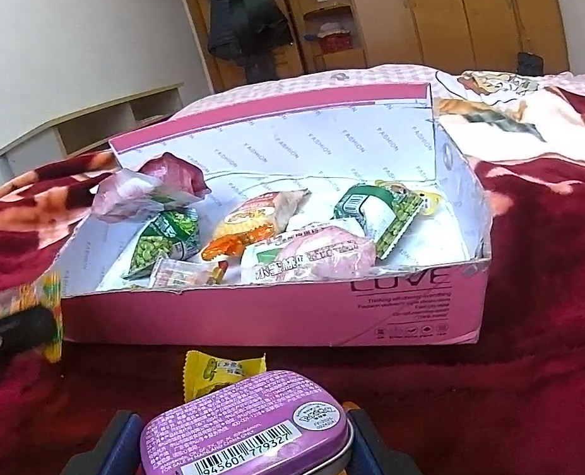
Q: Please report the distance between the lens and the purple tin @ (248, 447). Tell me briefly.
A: 86 millimetres, roughly.
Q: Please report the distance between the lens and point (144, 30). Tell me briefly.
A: 2477 millimetres, roughly.
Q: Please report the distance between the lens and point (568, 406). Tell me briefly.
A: 122 millimetres, roughly.
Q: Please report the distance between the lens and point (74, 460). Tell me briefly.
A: 71 millimetres, roughly.
